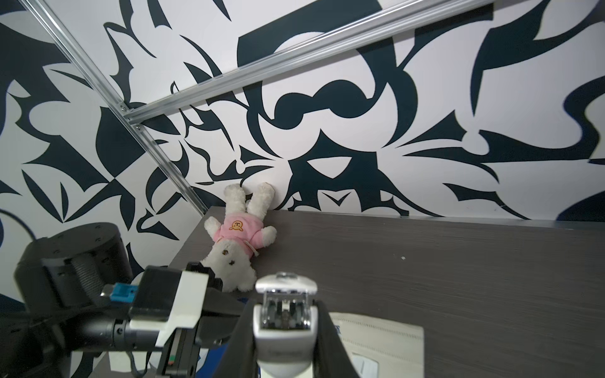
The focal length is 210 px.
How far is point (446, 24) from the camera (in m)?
0.307
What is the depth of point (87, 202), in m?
0.598
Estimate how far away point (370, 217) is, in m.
0.580
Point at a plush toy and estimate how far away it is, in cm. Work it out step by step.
Location: (238, 237)
Edge pixels: (235, 288), (243, 189)
Size in the image = √((243 − 235)² + (288 − 189)²) = 99 px
True size ≈ 28.8 cm
Distance from the camera = focal length × true size ÷ size in the image = 210 × 28.8 ÷ 99 = 61.1 cm
